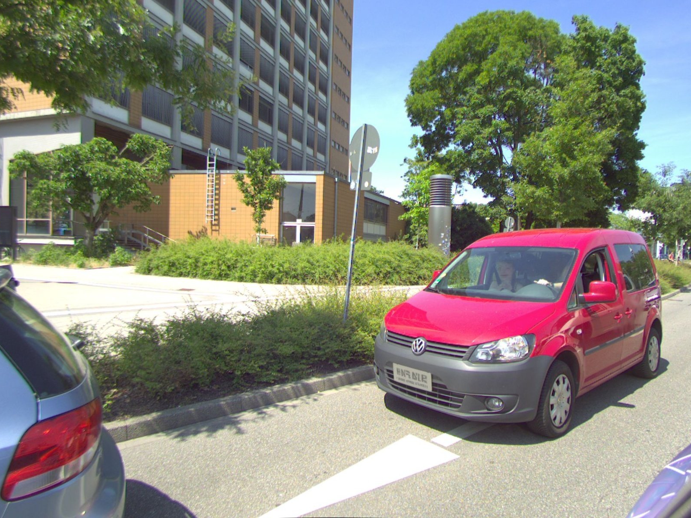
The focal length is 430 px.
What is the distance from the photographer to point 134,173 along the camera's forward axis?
67.0ft

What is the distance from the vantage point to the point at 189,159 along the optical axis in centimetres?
3206

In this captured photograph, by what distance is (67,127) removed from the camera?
4.43 m

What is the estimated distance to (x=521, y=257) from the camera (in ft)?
17.9

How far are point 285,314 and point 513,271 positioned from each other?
298 cm

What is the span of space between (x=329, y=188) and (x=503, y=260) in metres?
18.5

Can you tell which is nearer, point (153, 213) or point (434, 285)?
point (434, 285)

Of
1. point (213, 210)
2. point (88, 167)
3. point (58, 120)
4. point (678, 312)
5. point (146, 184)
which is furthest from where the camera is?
point (213, 210)

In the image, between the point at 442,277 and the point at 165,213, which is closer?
the point at 442,277

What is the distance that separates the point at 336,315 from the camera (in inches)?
233

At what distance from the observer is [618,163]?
32548 millimetres

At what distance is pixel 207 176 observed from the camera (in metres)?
24.0

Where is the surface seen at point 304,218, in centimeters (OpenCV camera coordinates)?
(-261, -247, 2688)

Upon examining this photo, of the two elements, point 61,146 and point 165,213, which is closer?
point 61,146

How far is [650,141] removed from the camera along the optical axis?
29.2 metres

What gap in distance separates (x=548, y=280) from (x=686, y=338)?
4918 millimetres

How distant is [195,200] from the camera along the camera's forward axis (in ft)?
79.9

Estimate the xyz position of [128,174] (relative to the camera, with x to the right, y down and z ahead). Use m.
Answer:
(-10.19, -3.83, 19.87)

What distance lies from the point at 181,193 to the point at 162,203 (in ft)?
4.47

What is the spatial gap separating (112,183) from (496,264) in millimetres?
19309

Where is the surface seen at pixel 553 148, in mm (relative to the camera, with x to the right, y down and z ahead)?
(5310, -2729, 11079)

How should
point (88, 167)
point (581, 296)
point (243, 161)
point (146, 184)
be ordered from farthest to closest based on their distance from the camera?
point (146, 184) > point (88, 167) > point (243, 161) > point (581, 296)

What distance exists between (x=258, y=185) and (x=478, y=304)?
14394mm
